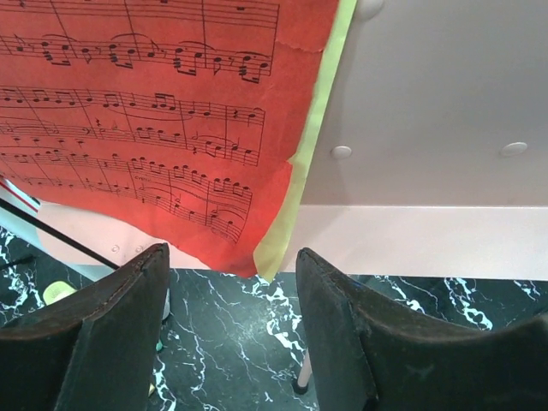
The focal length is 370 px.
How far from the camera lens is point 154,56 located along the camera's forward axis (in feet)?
0.363

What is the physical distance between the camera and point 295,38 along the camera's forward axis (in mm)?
103

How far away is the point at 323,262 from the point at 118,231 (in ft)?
0.416

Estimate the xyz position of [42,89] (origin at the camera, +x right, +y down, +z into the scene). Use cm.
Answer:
(-8.1, -4.1, 12.2)

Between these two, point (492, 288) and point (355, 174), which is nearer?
point (355, 174)

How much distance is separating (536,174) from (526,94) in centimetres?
5.4

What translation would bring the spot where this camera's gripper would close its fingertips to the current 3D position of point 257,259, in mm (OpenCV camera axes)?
(10, 5, 22)

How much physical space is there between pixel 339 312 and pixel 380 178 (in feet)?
0.314

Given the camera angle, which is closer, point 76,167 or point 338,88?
point 338,88

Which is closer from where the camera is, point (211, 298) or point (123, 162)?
point (123, 162)

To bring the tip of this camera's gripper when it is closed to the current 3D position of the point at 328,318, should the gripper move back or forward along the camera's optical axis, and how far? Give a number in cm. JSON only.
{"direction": "back", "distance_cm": 5.1}

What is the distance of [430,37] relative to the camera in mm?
105

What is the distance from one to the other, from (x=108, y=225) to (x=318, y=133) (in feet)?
0.425

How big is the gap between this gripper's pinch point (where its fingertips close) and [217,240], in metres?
0.031

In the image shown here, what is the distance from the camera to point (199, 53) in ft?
0.359

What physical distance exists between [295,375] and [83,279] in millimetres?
381

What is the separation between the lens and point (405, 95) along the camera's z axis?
0.125 meters

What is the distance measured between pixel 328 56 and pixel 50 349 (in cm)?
9.9

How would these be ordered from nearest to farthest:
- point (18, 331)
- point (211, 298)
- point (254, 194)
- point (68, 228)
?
point (18, 331) < point (254, 194) < point (68, 228) < point (211, 298)

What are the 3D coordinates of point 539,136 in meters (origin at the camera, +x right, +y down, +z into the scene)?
(0.095, -0.025, 0.142)

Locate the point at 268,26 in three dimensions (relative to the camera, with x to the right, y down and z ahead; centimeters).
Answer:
(-0.2, -4.8, 10.0)

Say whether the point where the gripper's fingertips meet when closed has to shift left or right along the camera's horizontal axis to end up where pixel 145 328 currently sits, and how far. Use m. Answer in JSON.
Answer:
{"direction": "left", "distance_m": 0.021}

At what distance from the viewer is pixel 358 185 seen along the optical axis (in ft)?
0.578

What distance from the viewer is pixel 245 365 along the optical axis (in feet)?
1.812

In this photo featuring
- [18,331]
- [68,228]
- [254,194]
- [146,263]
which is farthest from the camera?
[68,228]

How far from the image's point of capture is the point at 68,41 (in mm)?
104

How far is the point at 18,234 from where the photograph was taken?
23.5cm
